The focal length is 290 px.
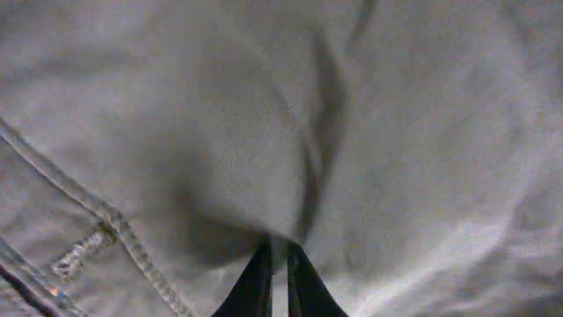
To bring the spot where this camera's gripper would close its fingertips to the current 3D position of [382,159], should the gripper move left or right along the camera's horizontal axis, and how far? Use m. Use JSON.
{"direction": "right", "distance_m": 0.034}

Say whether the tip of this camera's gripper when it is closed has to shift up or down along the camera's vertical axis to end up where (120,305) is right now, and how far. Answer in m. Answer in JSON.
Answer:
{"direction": "down", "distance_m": 0.019}

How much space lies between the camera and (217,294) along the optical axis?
0.104 m

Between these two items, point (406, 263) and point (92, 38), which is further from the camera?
point (406, 263)

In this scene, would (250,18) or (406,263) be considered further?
(406,263)

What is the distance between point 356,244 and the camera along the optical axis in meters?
0.100

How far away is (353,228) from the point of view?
99 mm

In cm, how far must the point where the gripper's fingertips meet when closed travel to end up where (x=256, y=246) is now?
1.1

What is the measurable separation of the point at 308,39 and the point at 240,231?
0.066 m

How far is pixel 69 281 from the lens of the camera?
0.101m

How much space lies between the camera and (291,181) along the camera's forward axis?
0.311 ft

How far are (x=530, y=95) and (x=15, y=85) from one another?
161 mm

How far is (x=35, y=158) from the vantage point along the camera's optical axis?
93mm

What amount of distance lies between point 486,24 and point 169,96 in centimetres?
9.9

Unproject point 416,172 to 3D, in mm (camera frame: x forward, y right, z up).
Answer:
(98, 46, -4)

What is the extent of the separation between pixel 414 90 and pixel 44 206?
0.129 metres

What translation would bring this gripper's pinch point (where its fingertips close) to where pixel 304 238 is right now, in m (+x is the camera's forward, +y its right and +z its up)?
(0.005, 0.009, 0.006)

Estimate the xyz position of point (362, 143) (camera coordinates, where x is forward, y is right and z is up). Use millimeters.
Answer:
(94, 26, 5)

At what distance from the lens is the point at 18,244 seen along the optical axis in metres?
0.097

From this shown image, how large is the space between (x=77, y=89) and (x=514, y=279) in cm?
16.6

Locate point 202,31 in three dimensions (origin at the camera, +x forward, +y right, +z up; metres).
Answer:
(0.084, -0.024, 0.038)

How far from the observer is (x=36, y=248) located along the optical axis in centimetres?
9.8

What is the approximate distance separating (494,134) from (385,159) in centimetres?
3.8

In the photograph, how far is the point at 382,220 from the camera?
3.91 inches
